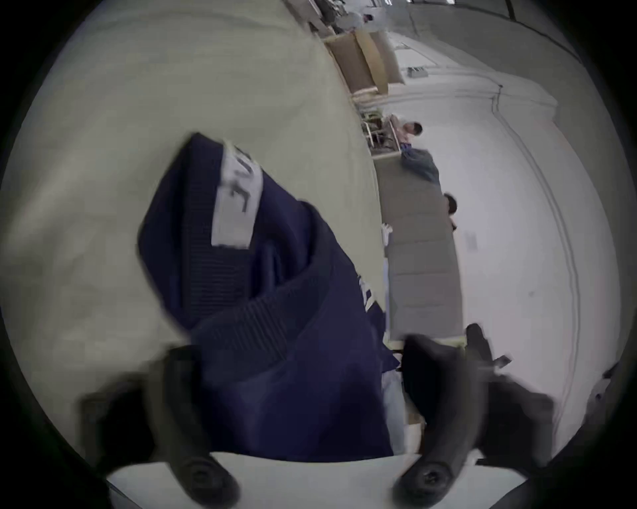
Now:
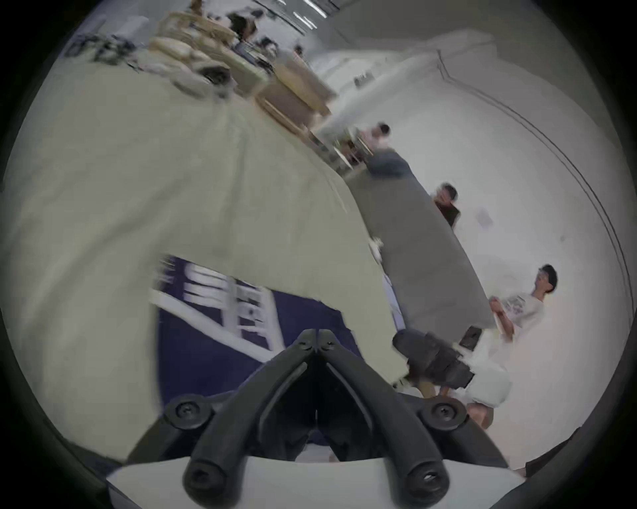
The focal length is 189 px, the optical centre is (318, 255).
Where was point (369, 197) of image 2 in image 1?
[392, 185]
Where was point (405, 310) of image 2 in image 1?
[394, 296]
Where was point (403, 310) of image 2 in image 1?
[392, 296]
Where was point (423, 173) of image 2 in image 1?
hidden
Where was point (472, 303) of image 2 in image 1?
[451, 314]
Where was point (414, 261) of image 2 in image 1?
[415, 260]
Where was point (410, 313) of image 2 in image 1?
[398, 302]
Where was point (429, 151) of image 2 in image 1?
[448, 162]
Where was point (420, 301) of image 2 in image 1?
[408, 296]
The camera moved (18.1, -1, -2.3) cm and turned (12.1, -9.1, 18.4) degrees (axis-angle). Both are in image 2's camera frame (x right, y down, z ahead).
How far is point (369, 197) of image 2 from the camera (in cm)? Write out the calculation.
Same point in image 1: (392, 185)
Lens distortion: too large to triangulate
Depth: about 104.8 cm
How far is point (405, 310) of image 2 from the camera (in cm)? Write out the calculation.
Same point in image 1: (394, 296)
Lens distortion: too large to triangulate
Depth: about 75.9 cm
